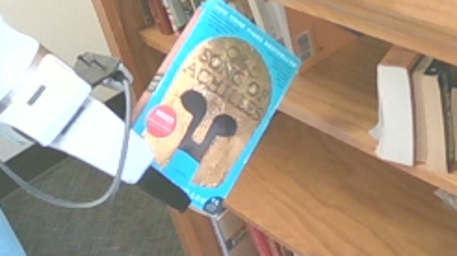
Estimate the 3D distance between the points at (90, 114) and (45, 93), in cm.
4.3
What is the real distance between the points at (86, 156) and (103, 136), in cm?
2.2
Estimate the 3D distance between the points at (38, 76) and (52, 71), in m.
0.013
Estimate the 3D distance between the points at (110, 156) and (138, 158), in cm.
2.5
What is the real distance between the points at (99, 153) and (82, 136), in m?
0.020
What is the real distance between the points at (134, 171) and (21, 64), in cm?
13.7
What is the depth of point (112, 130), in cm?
62.9
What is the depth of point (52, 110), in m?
0.611
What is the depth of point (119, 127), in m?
0.632
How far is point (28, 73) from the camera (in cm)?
63.7
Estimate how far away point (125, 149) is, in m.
0.635
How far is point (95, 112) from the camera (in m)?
0.626
